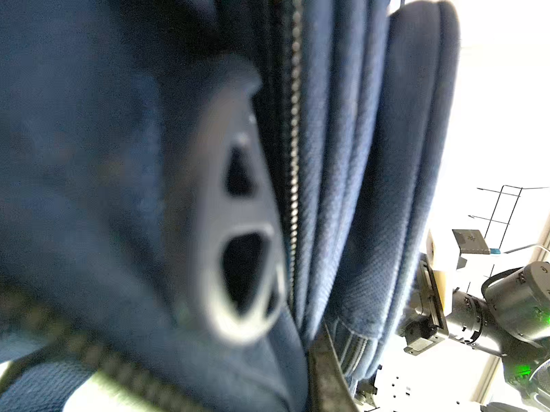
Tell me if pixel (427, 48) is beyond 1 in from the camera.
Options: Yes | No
Yes
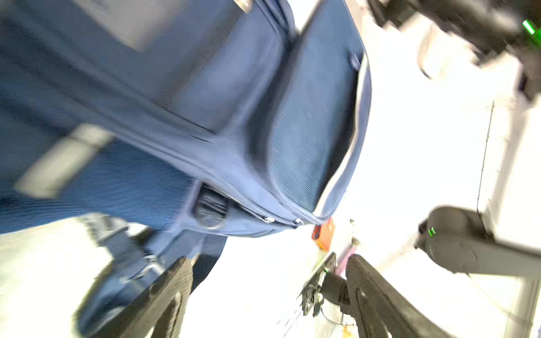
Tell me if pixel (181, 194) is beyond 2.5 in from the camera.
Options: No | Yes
Yes
